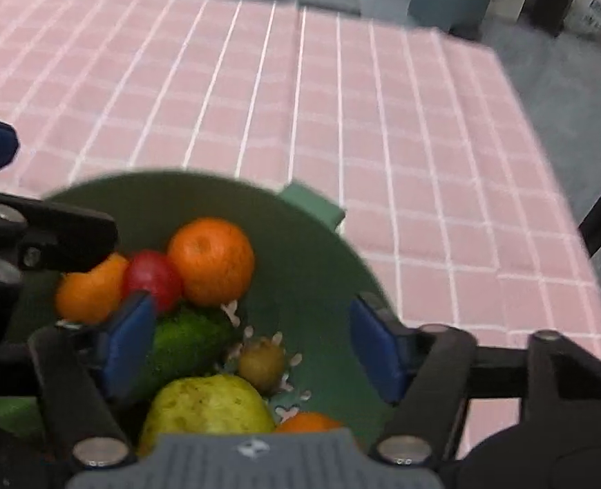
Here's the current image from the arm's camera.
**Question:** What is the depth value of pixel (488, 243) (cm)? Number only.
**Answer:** 36.0

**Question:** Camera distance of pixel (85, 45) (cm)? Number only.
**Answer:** 43.8

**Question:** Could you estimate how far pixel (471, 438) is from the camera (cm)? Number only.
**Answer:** 26.5

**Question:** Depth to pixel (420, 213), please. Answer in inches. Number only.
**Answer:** 14.5

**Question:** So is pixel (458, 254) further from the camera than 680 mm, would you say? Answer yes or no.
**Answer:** No

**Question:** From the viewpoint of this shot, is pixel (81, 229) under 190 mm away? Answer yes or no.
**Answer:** Yes

